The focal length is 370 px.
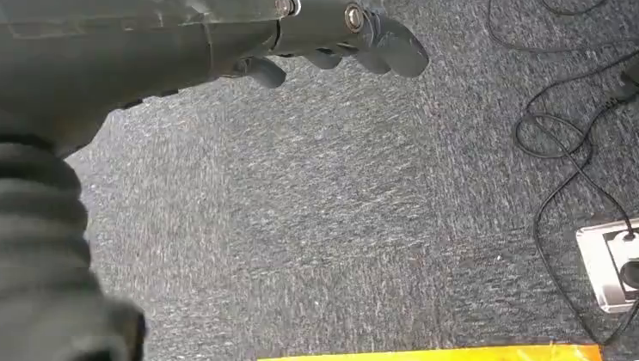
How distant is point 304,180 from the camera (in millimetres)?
783

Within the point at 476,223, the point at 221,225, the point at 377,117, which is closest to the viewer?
the point at 476,223

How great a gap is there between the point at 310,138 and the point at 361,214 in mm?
217

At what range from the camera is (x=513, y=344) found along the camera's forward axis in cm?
48.9

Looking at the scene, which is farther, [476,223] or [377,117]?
[377,117]

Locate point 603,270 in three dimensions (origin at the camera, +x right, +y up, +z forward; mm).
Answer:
(367, -116, 448)

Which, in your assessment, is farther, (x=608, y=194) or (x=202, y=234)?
(x=202, y=234)

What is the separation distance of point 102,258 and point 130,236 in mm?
146

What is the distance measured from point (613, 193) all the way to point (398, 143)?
33.6cm

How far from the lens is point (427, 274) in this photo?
0.58m

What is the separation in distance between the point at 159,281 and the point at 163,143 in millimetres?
402

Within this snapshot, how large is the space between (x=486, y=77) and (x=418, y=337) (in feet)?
1.45

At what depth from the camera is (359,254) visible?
2.177 ft

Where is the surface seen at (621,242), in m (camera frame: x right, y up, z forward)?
(0.387, -0.080, 0.443)

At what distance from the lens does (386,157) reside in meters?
0.68

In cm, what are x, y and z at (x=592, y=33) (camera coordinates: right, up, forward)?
(41.0, 22.3, 52.7)

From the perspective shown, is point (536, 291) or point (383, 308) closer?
point (536, 291)

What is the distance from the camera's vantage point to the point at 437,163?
621mm

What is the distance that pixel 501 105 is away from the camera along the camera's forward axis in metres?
0.58

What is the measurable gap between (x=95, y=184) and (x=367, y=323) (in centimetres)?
111.1

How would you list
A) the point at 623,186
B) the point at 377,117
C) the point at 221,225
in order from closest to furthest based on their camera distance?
the point at 623,186 → the point at 377,117 → the point at 221,225

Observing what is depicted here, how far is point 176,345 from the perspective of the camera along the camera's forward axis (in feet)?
2.88

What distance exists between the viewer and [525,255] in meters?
0.51
